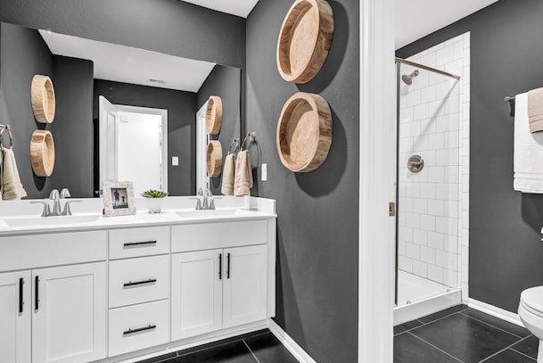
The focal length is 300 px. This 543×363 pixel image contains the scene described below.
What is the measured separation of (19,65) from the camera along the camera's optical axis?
6.04ft

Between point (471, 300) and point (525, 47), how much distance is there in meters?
2.04

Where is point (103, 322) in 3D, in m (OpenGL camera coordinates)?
(-0.90, -0.76, -1.62)

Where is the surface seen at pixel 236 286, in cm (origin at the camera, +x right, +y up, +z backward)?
(-23, -69, -197)

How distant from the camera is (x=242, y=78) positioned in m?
2.58

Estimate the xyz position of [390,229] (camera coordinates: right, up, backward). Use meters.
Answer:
(0.53, -0.21, -1.34)

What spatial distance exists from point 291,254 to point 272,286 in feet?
1.06

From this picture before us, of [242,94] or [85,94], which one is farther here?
[242,94]

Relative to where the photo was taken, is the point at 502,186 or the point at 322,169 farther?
the point at 502,186

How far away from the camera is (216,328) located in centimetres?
191

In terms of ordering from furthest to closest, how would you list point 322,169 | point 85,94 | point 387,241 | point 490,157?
point 490,157 → point 85,94 → point 322,169 → point 387,241

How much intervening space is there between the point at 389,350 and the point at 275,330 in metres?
0.93

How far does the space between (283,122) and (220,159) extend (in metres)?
0.82

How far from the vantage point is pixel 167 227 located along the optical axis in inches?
69.8

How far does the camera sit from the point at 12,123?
1828 mm

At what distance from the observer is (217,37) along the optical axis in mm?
2483

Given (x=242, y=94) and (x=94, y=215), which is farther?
(x=242, y=94)

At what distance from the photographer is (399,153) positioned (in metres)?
2.75

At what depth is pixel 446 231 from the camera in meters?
2.78

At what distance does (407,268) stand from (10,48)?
358 cm

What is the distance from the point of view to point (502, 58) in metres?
2.38

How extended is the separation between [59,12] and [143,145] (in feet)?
3.21

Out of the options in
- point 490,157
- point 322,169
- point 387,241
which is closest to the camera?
point 387,241
